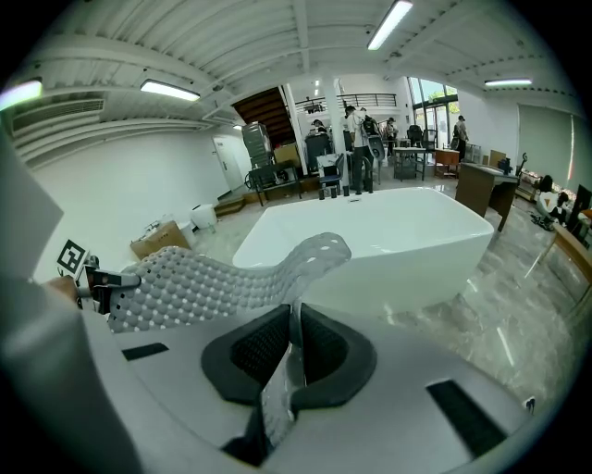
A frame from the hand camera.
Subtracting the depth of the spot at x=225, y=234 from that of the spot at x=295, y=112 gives 0.4 m.
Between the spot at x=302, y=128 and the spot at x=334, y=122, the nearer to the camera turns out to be the spot at x=334, y=122.
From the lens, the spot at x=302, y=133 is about 3.0 m away.
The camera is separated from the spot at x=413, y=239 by 0.5 m.
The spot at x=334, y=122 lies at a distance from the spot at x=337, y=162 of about 1.0 m.
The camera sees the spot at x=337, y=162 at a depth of 2.3 m.
